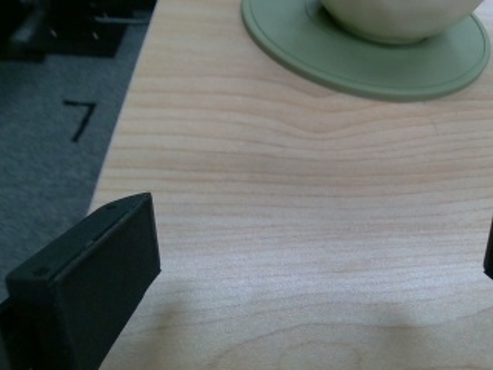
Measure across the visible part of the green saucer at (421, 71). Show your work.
True span ≈ 13.6 cm
Edge pixels: (255, 40), (485, 63)
Span in the image = √((485 − 255)² + (63 − 40)²) = 231 px
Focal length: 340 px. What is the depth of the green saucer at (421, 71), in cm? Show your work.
Distance = focal length × true span / span in the image = 340 × 13.6 / 231 = 20.0 cm
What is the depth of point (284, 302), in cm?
11.0
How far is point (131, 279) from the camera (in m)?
0.07
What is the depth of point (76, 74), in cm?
105.4
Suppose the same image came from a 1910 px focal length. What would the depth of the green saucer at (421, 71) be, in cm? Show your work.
Distance = focal length × true span / span in the image = 1910 × 13.6 / 231 = 112.5 cm
